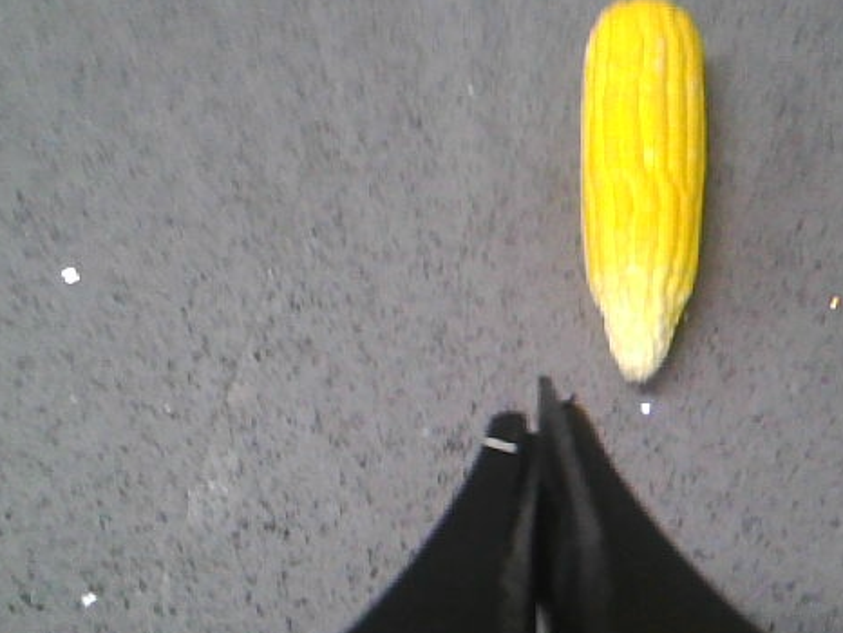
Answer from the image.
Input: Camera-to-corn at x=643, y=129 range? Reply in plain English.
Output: The z-distance from the camera to the corn at x=643, y=129 is 13.3 in.
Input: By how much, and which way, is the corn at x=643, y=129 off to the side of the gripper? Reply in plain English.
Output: To be in line with the corn at x=643, y=129, the fingertips should slide 1.6 in to the right.
